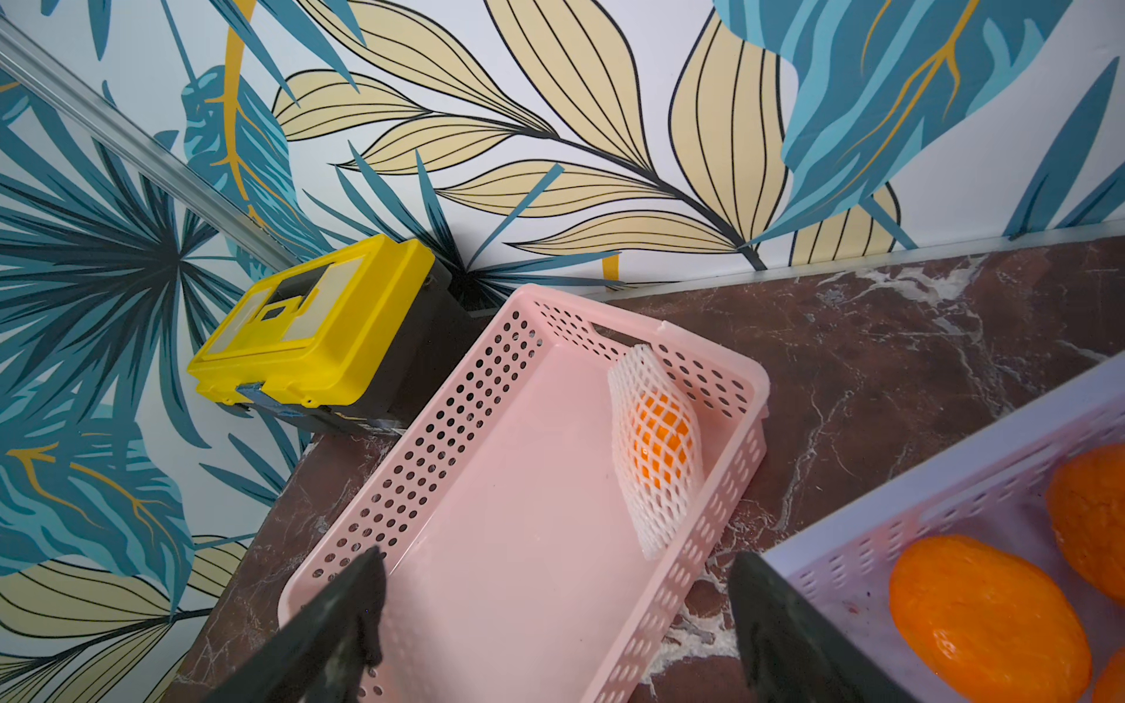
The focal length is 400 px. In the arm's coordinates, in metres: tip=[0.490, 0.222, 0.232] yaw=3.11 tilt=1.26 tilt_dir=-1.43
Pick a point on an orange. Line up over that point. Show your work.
Orange: at (986, 621)
Spot straight below the gripper: (724, 675)
Offset right in the picture ≈ 0.117 m
Offset up in the picture ≈ 0.008 m
Picture right, in the arm's axes = (cos(yaw), sin(yaw)) = (cos(3.11), sin(3.11)) = (-1.000, 0.032)
Picture up, in the arm's axes = (-sin(yaw), cos(yaw)) = (-0.032, -1.000)
Move = offset right · picture right + offset up · picture up = 0.117 · (-1.000, 0.032) + 0.008 · (-0.032, -1.000) = (-0.117, -0.004) m
Goal = tip + move = (0.490, 0.222) + (-0.117, -0.004) = (0.373, 0.218) m
Length of the move = √((-0.117)² + (-0.004)²) = 0.117 m
Lined up already (within 0.02 m)? 0.117 ≥ 0.02, so no
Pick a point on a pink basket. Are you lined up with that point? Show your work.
Pink basket: at (533, 608)
Spot straight below the gripper: (724, 675)
Offset right in the picture ≈ -0.131 m
Offset up in the picture ≈ 0.042 m
Picture right, in the arm's axes = (cos(yaw), sin(yaw)) = (cos(3.11), sin(3.11)) = (-1.000, 0.032)
Picture up, in the arm's axes = (-sin(yaw), cos(yaw)) = (-0.032, -1.000)
Move = offset right · picture right + offset up · picture up = -0.131 · (-1.000, 0.032) + 0.042 · (-0.032, -1.000) = (0.130, -0.046) m
Goal = tip + move = (0.490, 0.222) + (0.130, -0.046) = (0.620, 0.176) m
Length of the move = √(0.130² + (-0.046)²) = 0.138 m
Lined up (within 0.02 m)? 0.138 ≥ 0.02, so no
